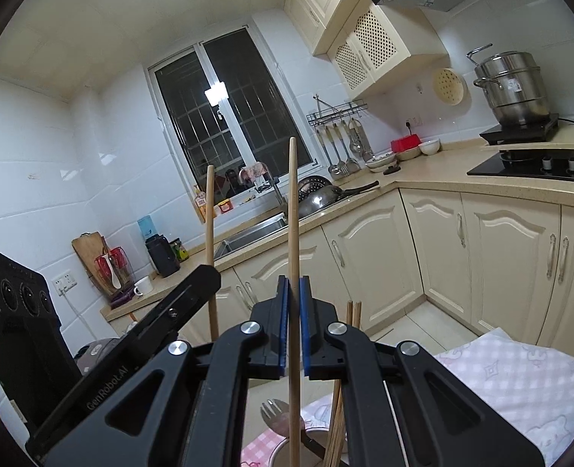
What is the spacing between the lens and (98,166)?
1162 millimetres

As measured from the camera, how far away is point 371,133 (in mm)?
1525

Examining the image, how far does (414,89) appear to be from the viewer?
3.751ft

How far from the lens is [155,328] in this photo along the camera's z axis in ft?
0.264

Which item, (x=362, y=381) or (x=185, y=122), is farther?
(x=185, y=122)

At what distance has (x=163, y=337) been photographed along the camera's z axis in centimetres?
8.3

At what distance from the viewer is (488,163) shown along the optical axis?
59.2 centimetres

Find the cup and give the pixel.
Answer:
[281,462]

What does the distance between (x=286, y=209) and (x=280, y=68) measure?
1.031 m

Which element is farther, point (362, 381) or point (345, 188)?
point (345, 188)

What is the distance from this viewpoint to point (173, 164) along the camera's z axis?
1.412 m

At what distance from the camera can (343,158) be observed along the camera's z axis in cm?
154.2

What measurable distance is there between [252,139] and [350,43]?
94.7 cm

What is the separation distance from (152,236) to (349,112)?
5.274 feet

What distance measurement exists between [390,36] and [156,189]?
1.670 metres

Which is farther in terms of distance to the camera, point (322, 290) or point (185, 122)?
point (185, 122)

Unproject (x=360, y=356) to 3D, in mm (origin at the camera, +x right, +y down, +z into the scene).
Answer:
(23, 39, 64)

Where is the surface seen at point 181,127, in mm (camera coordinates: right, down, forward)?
(-779, -764, 1454)
